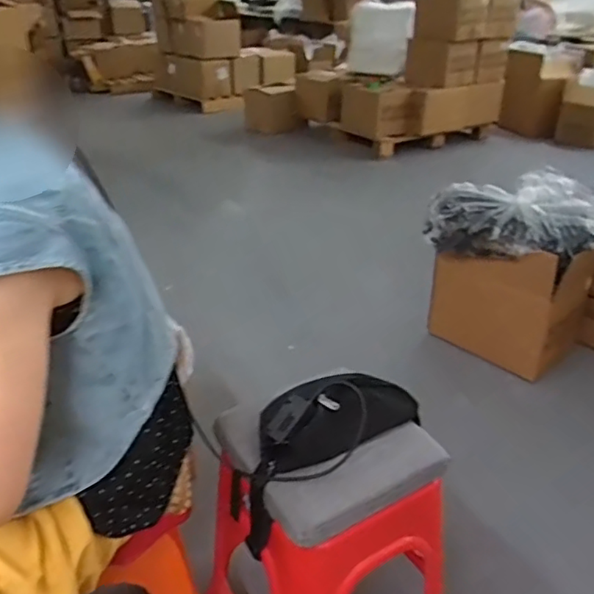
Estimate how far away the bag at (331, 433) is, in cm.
95.4
